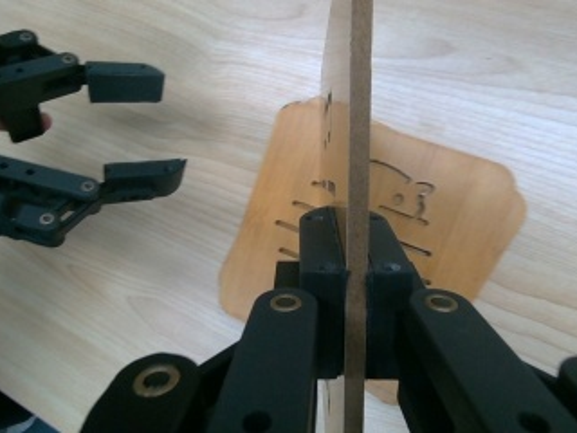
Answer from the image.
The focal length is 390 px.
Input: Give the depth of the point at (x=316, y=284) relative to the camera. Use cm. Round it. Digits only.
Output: 8
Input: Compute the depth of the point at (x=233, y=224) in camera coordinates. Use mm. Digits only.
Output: 261
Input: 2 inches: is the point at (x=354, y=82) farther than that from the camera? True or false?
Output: true
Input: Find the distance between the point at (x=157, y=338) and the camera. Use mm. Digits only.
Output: 283
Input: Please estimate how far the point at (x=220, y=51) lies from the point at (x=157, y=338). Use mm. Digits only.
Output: 204
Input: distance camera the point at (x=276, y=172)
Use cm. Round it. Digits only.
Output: 24
